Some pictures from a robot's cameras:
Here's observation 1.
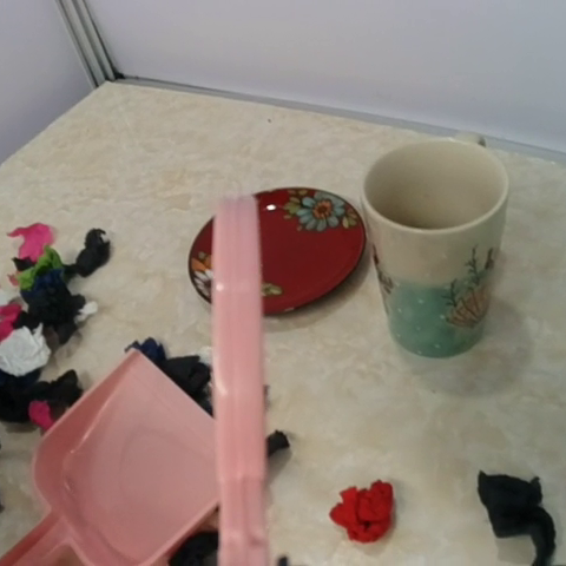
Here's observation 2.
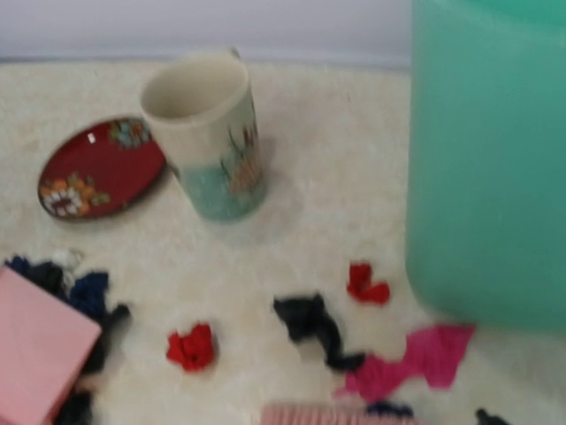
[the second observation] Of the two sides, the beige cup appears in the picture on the left.
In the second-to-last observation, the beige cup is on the right.
